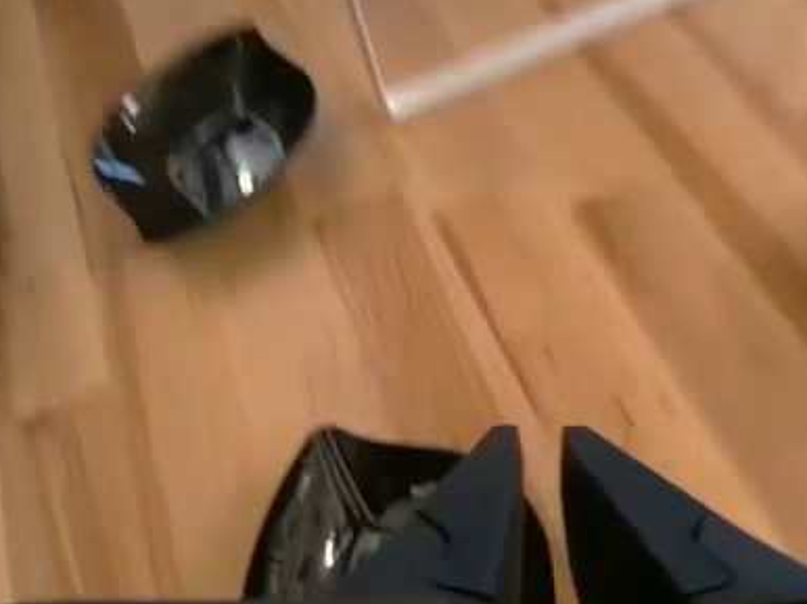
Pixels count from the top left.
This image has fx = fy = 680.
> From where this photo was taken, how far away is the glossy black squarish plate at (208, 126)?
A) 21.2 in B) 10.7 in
B) 10.7 in
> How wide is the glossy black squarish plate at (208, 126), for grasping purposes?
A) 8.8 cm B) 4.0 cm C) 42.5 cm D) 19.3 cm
A) 8.8 cm
